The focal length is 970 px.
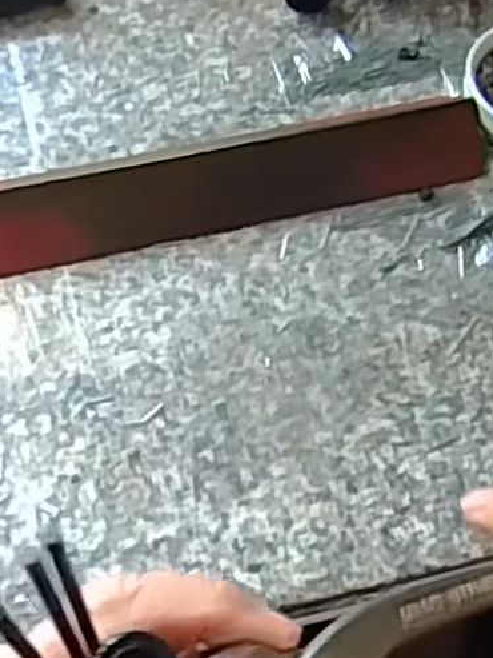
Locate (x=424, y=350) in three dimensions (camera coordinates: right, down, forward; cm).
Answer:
(7.3, 0.8, 39.4)

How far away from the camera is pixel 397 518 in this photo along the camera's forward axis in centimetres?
35.9

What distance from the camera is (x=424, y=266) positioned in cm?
41.3

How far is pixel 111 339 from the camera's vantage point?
39.3cm

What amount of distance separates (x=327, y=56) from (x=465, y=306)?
154mm

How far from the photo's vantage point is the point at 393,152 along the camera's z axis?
1.406 feet

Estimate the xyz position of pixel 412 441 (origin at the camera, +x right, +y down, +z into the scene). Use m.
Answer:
(0.064, 0.043, 0.374)

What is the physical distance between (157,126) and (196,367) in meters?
0.129

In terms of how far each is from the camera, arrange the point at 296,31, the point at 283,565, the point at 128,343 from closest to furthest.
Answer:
1. the point at 283,565
2. the point at 128,343
3. the point at 296,31

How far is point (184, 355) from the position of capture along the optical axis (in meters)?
0.390

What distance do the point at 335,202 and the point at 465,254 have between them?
2.44 inches

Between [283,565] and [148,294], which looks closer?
[283,565]

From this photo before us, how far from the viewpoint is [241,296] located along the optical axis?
0.405 metres

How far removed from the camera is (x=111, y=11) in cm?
48.9

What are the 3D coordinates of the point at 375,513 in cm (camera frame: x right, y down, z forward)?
(4.7, 6.7, 36.0)

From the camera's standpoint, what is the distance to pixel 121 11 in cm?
48.9

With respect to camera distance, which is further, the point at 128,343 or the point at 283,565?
the point at 128,343

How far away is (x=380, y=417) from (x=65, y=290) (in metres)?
0.139

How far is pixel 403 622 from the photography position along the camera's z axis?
0.752 feet

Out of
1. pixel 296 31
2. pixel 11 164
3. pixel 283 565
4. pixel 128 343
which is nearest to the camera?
pixel 283 565

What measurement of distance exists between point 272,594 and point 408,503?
60 mm

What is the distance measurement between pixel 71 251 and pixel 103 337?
44 mm

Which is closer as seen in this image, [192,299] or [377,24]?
[192,299]
